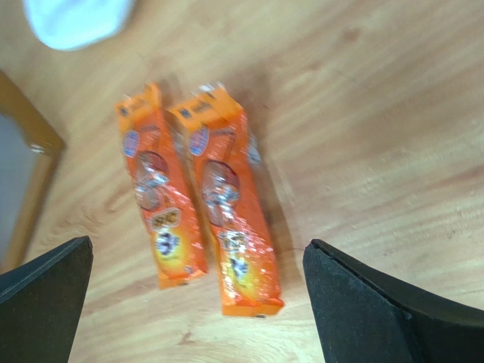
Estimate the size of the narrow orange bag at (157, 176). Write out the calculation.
Physical size ≈ 17.2 cm
Edge pixels: (136, 95), (186, 281)
Apparent size = √((186 - 136)² + (281 - 95)²) = 193 px
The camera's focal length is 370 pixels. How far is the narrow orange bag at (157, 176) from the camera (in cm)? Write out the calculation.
Distance = focal length · physical size / apparent size = 370 · 17.2 / 193 = 33.0 cm
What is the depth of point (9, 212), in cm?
53.6
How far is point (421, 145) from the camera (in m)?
0.22
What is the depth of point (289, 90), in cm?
26.7
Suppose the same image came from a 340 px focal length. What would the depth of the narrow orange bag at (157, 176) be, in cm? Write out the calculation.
Distance = focal length · physical size / apparent size = 340 · 17.2 / 193 = 30.3 cm
